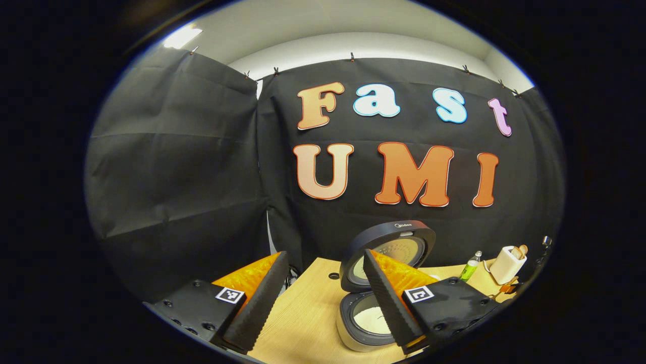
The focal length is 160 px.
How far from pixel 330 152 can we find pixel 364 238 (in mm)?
561

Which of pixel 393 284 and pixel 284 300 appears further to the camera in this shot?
pixel 284 300

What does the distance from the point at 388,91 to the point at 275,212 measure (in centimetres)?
103.7

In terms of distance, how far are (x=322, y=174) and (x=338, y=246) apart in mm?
472

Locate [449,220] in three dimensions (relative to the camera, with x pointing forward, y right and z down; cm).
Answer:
(58.9, 60.7, 19.6)

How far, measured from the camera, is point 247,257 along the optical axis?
0.80 m

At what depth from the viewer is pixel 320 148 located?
782 millimetres

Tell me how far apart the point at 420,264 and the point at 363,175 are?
49.3 cm

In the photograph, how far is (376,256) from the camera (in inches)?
5.07

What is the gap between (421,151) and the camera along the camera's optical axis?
60.7 centimetres

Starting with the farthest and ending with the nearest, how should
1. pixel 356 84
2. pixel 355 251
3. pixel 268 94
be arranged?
pixel 268 94 > pixel 356 84 > pixel 355 251

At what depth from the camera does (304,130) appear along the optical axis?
31.91 inches

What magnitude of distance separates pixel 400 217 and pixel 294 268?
900 millimetres

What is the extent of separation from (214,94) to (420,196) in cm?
117.4

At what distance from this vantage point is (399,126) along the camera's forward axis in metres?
0.64

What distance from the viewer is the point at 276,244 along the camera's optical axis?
1015mm

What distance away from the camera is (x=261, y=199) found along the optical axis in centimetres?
93.3

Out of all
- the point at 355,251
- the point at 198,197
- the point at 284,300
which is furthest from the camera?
the point at 198,197

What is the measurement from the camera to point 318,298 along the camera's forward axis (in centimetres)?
48.0

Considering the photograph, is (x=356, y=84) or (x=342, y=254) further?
(x=342, y=254)

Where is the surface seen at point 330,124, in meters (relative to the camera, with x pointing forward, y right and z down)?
(0.752, 0.032, -0.340)

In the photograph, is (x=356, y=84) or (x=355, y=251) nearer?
(x=355, y=251)

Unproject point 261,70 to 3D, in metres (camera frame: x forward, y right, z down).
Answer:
(0.832, -0.457, -0.942)
